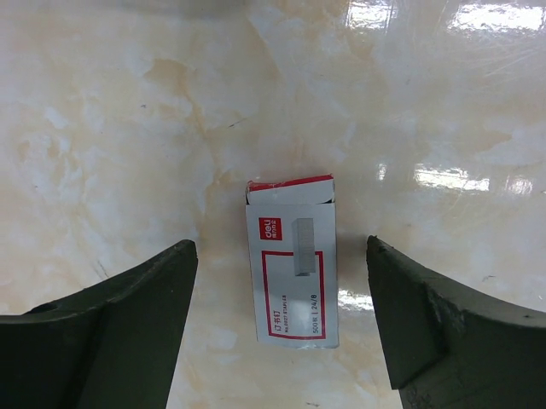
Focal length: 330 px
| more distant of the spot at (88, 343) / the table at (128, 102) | table at (128, 102) |
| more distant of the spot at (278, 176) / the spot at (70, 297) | spot at (278, 176) |
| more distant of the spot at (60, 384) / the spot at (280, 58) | spot at (280, 58) |
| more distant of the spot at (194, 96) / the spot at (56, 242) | spot at (56, 242) |
